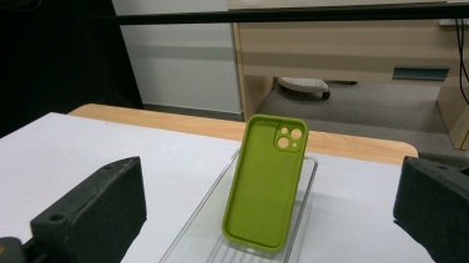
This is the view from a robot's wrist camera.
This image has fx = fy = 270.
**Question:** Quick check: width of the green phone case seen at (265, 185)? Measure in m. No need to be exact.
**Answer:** 0.08m.

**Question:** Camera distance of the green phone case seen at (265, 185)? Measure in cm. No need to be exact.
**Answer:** 31cm.

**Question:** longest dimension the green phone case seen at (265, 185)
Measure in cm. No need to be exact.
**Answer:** 15cm.

